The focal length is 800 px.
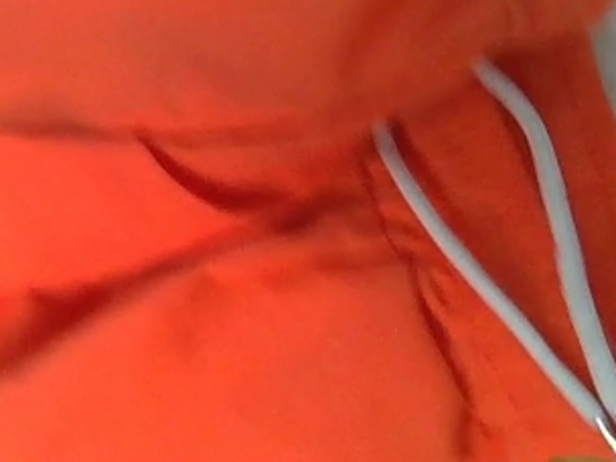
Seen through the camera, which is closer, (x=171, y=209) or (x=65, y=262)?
(x=171, y=209)

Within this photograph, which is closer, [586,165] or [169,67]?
[586,165]

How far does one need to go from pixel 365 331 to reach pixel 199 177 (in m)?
0.067

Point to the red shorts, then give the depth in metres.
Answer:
(140,252), 0.250 metres

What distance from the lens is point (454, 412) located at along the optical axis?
0.212 metres

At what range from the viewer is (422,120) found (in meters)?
0.227

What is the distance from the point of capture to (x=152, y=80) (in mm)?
251

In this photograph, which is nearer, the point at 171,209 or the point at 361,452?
the point at 361,452

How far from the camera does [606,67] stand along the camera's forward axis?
0.827 feet

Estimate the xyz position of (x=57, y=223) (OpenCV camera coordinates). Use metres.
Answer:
(-0.084, -0.002, 0.259)

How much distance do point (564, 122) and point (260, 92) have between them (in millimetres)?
82

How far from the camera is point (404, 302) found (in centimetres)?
21.8

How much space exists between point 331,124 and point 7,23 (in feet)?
0.498

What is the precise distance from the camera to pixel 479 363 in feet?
0.700

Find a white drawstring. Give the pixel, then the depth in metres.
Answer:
(473, 264), 0.212 metres

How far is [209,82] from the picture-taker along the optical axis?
24.1 cm

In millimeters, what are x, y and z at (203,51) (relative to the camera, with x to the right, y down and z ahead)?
(-33, -56, 245)

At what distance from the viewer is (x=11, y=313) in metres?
0.287

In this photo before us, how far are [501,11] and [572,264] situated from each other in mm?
68
